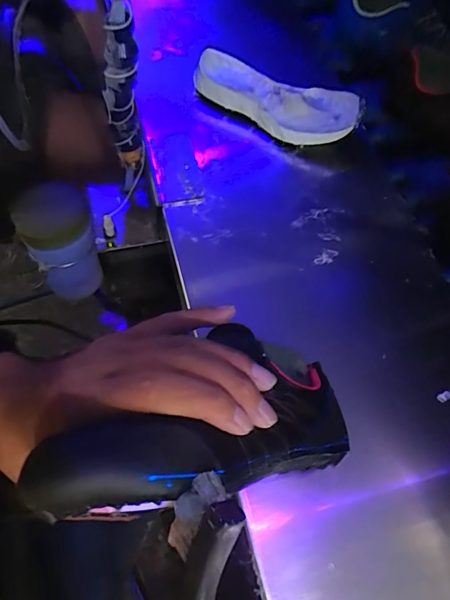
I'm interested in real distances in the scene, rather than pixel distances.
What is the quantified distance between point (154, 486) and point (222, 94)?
1.303 ft

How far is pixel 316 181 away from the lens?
1.455 feet

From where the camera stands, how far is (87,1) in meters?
0.699

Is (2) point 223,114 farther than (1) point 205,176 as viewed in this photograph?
Yes

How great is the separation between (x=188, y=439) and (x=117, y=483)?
0.117 feet

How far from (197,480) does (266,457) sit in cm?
5.6

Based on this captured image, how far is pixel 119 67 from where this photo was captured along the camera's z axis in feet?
1.088

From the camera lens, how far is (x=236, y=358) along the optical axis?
0.757 ft

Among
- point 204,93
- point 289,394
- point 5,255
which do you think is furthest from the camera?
point 5,255

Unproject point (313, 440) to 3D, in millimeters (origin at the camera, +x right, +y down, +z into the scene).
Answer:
(53, 83, 258)

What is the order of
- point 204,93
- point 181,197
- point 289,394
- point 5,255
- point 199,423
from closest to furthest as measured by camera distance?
point 199,423 < point 289,394 < point 181,197 < point 204,93 < point 5,255

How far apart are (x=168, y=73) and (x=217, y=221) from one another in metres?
0.262

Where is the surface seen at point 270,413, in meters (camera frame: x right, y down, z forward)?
(0.023, 0.058, 0.224)

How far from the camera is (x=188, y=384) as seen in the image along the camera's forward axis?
8.00 inches

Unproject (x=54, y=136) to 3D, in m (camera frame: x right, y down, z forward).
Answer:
(-0.220, -0.211, 0.564)

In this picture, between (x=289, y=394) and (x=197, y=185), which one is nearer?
(x=289, y=394)

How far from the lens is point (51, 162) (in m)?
0.562

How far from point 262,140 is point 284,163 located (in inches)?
1.40

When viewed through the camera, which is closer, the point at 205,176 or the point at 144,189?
the point at 205,176

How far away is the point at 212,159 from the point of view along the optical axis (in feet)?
1.430

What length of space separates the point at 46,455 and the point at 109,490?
0.030 meters

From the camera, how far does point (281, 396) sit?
0.256 meters

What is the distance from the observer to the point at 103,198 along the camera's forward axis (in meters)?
0.481
